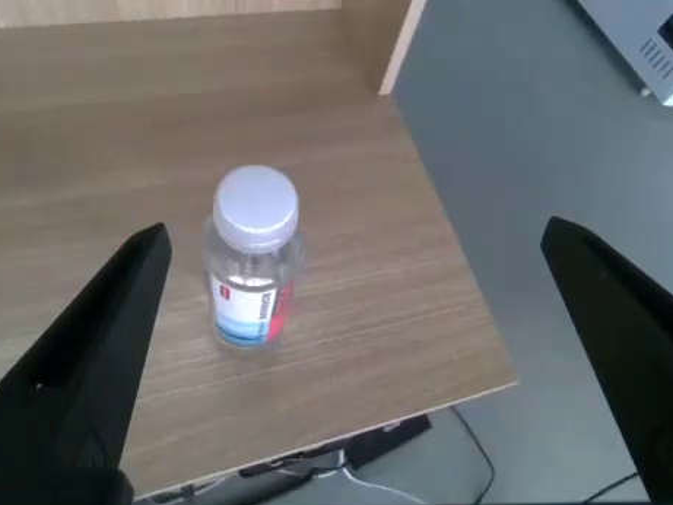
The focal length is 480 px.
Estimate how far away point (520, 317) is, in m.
1.37
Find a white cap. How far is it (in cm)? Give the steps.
Location: (254, 213)
Edges: (255, 165), (255, 253)
Span in pixels = 253 - 165 = 88 px
Actual span ≈ 4.2 cm
Distance from the camera = focal length · actual span / span in pixels = 480 · 4.2 / 88 = 22.9 cm
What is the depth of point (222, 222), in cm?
21.9
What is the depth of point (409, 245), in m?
0.46
